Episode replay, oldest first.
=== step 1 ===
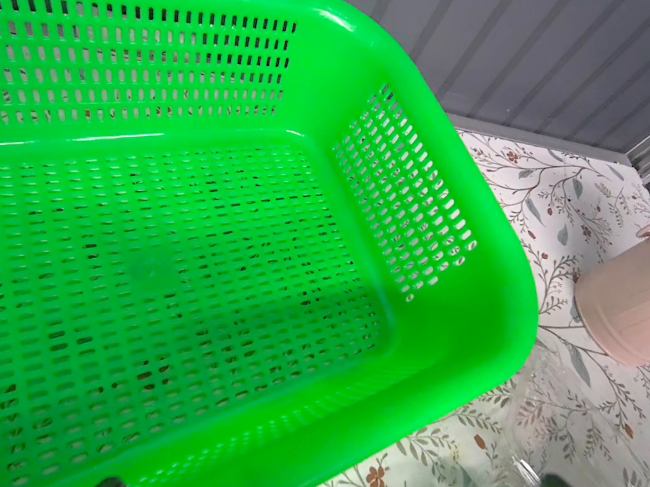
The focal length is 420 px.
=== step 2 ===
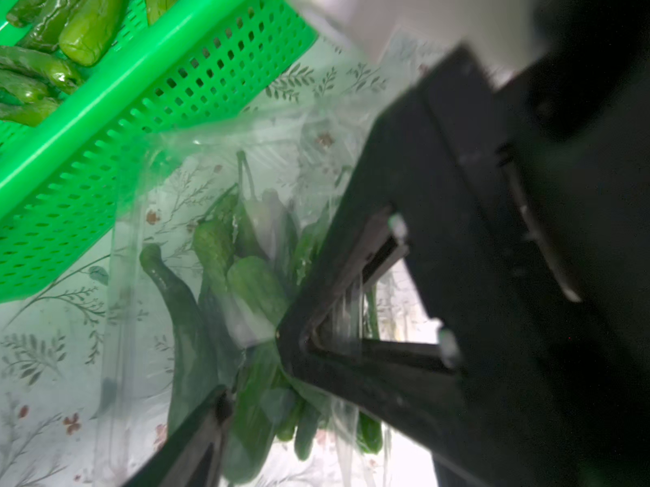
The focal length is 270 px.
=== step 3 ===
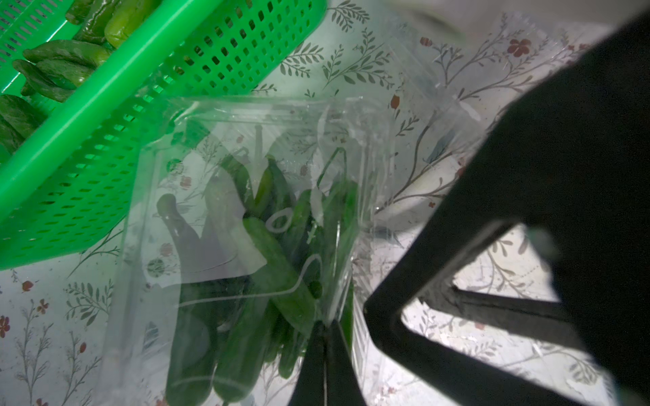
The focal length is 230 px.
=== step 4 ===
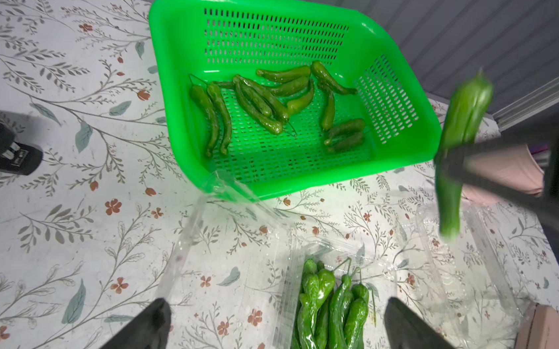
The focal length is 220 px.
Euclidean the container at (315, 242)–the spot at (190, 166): 19.7 centimetres.
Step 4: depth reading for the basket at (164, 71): 21.6 centimetres.
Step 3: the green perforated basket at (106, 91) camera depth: 9.0 centimetres.
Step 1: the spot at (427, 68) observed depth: 44.7 centimetres.
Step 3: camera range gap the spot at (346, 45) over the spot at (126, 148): 4.7 centimetres.
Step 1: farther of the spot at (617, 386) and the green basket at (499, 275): The spot at (617, 386).
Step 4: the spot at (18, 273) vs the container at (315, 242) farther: The container at (315, 242).
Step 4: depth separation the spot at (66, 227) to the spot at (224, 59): 12.7 centimetres.
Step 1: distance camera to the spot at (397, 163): 29.3 centimetres.
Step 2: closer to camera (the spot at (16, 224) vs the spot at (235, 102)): The spot at (16, 224).
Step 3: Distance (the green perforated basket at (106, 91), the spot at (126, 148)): 5.9 centimetres.
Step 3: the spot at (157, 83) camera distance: 11.9 centimetres.
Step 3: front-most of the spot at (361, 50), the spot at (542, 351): The spot at (542, 351).
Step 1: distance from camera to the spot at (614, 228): 48.0 centimetres.
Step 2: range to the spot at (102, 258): 19.8 centimetres.
